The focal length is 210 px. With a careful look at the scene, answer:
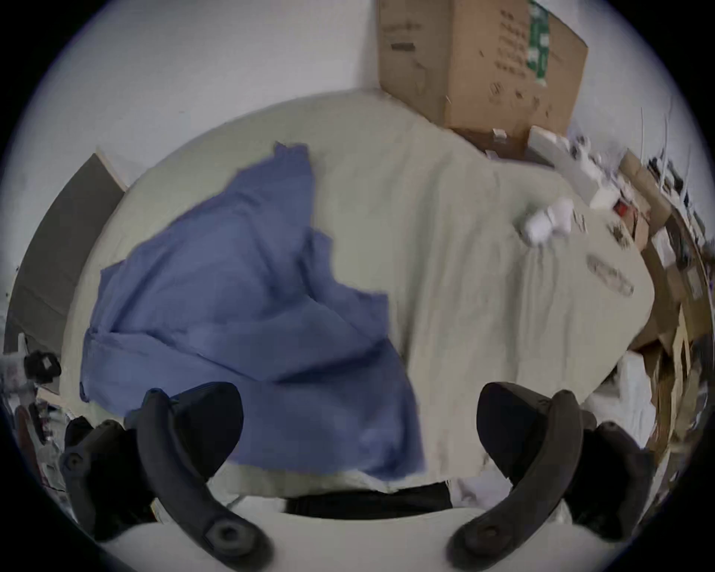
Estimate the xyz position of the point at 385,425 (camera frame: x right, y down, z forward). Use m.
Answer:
(0.023, 0.115, 0.151)

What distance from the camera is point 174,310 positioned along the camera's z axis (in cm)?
20.9

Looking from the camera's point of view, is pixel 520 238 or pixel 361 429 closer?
pixel 361 429

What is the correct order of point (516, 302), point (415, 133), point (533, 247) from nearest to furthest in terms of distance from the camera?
1. point (516, 302)
2. point (533, 247)
3. point (415, 133)

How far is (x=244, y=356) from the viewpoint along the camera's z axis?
0.20 metres

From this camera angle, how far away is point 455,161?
32.1 cm

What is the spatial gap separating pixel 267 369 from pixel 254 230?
6.67 inches

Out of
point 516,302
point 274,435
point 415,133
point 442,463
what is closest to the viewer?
point 442,463

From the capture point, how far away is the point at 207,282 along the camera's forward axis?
8.80 inches

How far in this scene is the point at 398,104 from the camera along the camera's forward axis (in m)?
0.51

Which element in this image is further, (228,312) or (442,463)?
(228,312)

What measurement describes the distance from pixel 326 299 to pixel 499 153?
0.50 m

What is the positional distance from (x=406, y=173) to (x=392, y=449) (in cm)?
35.8

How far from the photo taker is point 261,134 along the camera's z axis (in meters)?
0.46

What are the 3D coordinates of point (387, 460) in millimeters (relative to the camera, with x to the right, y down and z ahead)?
(26, 149, 140)

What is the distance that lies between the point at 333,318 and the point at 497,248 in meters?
0.22

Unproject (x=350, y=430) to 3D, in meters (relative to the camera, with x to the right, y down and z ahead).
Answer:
(-0.006, 0.122, 0.153)

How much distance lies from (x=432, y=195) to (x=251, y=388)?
1.101 ft

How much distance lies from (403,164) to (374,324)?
280mm

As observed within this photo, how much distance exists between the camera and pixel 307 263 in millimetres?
225

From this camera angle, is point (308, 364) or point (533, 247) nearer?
point (308, 364)

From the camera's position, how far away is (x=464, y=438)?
0.14 meters

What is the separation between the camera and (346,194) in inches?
11.17
